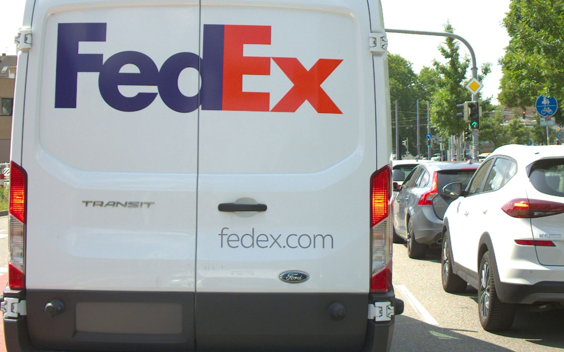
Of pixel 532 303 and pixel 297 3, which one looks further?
pixel 532 303

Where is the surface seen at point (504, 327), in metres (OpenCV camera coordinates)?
(1.89, 1.28, 9.03)

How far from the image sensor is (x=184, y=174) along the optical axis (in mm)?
5113

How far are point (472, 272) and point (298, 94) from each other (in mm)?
5783

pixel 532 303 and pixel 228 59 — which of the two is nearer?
pixel 228 59

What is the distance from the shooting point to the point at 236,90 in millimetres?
5232

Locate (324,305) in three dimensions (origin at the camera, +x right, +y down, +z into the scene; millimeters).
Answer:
(205, 619, 5109)

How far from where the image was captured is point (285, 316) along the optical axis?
5.11 meters

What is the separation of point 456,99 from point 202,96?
1437 inches

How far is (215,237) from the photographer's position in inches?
202

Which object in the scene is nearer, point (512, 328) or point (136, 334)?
point (136, 334)

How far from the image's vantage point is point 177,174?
5.16m

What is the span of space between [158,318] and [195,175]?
2.38ft

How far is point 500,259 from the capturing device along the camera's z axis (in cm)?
909

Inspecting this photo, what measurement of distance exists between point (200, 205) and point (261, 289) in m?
0.50

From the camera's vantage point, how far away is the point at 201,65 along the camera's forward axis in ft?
17.0

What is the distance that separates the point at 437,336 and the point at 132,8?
4.87m

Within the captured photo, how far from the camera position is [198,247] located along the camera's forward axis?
5.17 meters

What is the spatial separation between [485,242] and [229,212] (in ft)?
17.2

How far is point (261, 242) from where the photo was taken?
5170mm

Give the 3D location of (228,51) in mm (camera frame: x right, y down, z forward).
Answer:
(-264, -609, 5202)
